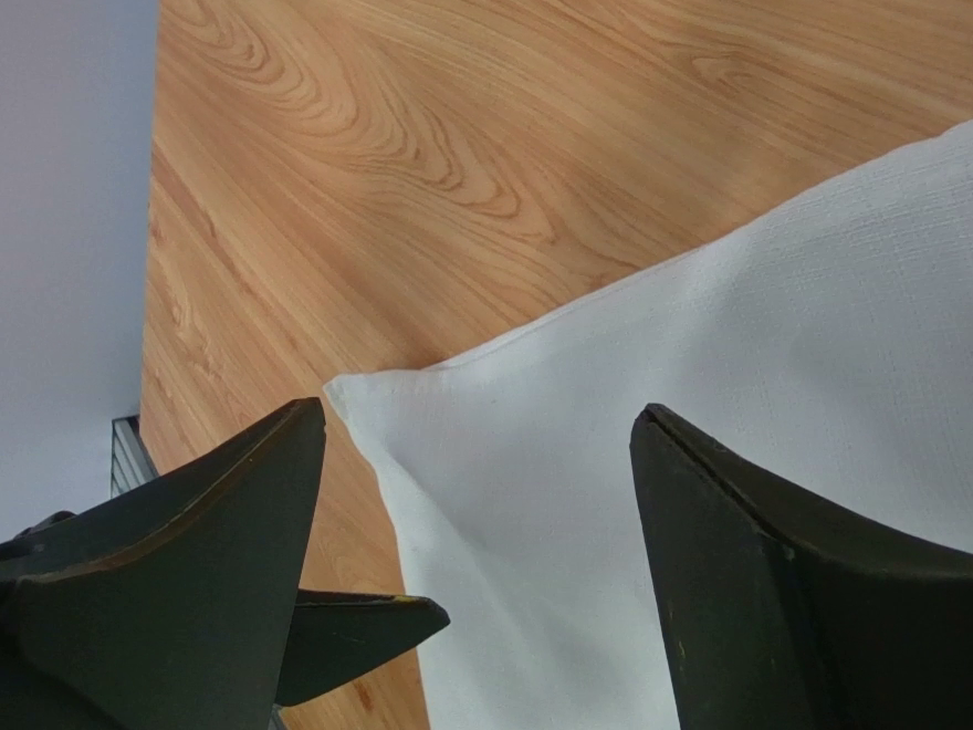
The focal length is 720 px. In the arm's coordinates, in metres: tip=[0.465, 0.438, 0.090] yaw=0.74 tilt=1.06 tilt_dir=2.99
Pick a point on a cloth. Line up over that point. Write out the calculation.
Cloth: pixel (921, 341)
Going straight down, the gripper lands at: (658, 370)
Error right in the image: about 0.063 m
Error up in the image: about 0.014 m
Image right, in the arm's axes = (cos(yaw), sin(yaw)) = (cos(0.74), sin(0.74)) = (0.738, 0.674)
Image up, in the arm's axes = (-sin(yaw), cos(yaw)) = (-0.674, 0.738)
Move = error right * image right + error up * image up = 0.063 * (0.738, 0.674) + 0.014 * (-0.674, 0.738) = (0.037, 0.053) m
Goal = tip + move = (0.465, 0.438) + (0.037, 0.053) = (0.502, 0.491) m
Distance to move = sqrt(0.037^2 + 0.053^2) = 0.065 m
Already lined up (within 0.02 m)? 0.065 >= 0.02, so no
